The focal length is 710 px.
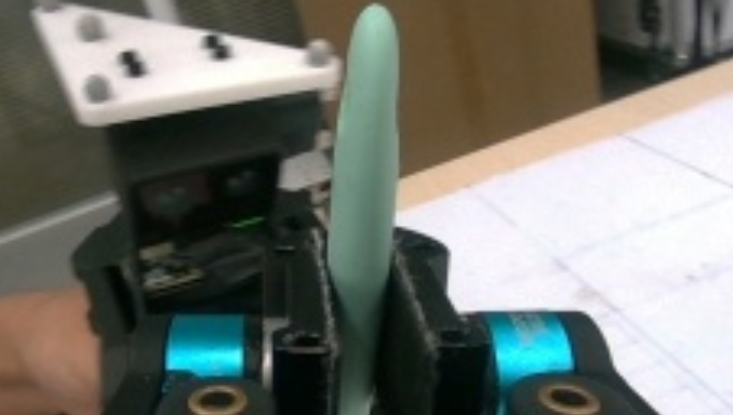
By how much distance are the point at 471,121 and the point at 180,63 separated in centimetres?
195.2

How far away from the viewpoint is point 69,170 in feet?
8.211

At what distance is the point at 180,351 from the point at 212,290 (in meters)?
0.110

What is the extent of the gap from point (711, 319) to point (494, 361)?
335 millimetres

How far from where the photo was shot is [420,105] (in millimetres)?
2030

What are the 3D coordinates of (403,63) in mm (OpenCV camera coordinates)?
(93, -390, 1981)

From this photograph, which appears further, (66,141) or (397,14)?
(66,141)

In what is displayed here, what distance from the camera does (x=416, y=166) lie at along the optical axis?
2.086 metres

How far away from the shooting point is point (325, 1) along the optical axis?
1.888 metres

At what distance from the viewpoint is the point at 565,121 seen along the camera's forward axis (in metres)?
0.679

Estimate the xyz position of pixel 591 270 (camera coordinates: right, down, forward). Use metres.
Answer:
(0.132, 0.039, 0.438)

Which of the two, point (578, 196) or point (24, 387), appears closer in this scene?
point (24, 387)

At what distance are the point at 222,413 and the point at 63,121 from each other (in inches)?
103.51

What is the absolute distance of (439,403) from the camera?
7.8 cm

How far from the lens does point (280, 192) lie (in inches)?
8.28

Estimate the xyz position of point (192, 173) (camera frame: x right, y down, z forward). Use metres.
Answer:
(-0.045, -0.009, 0.180)

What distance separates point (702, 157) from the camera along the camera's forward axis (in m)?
0.528

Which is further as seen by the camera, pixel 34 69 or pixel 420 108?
pixel 34 69

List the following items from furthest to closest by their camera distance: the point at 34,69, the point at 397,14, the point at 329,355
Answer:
the point at 34,69 → the point at 397,14 → the point at 329,355

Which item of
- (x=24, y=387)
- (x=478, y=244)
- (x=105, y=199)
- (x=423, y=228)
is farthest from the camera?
(x=105, y=199)

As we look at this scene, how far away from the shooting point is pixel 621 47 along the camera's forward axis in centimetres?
242.9

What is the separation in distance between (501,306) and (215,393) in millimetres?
376

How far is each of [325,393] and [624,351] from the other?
0.326m
